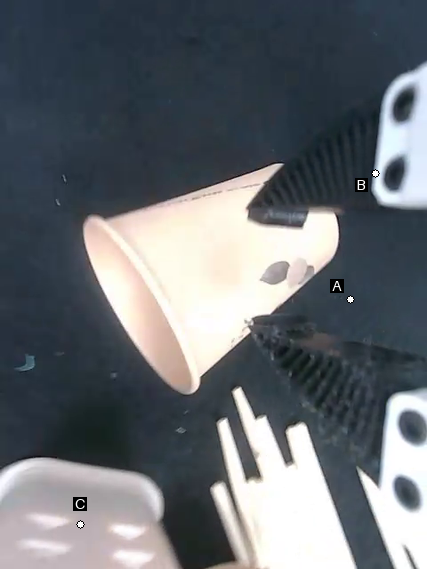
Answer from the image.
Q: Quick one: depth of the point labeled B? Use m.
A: I'd say 0.082 meters.
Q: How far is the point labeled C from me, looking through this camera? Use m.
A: Around 0.141 meters.
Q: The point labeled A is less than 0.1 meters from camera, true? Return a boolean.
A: false
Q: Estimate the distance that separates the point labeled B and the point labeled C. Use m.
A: 0.147 meters or so.
